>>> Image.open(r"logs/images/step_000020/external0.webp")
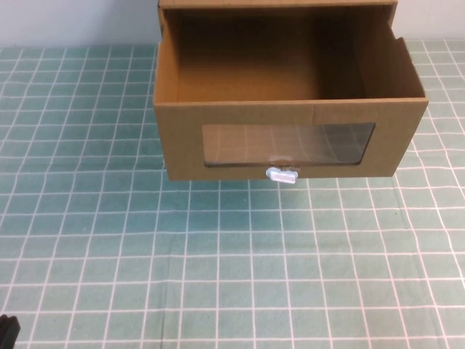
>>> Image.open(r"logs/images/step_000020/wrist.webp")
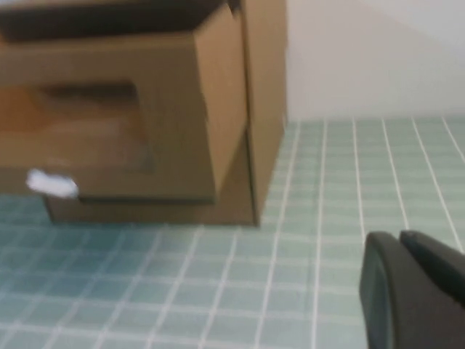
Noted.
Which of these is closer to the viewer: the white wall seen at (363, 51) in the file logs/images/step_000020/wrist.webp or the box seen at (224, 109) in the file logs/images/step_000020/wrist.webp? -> the box
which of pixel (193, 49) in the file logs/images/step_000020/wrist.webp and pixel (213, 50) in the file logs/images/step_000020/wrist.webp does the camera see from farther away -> pixel (213, 50) in the file logs/images/step_000020/wrist.webp
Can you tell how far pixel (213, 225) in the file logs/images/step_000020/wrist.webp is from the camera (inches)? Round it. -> ~22 inches
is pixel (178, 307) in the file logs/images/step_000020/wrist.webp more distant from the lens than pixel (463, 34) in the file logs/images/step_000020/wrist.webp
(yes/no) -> no
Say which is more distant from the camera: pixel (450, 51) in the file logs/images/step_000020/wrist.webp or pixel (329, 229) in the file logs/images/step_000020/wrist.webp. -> pixel (450, 51) in the file logs/images/step_000020/wrist.webp
